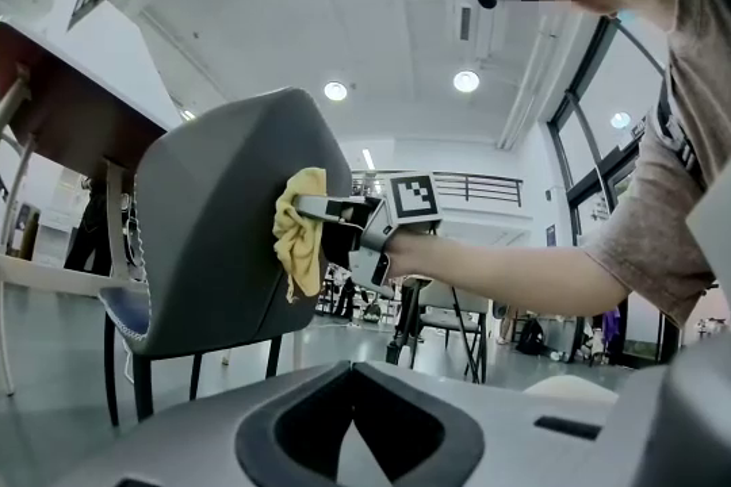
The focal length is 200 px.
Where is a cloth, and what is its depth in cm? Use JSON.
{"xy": [302, 234], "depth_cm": 28.5}
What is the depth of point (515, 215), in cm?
373.4
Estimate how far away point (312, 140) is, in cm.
30.8
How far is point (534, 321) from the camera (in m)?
2.351
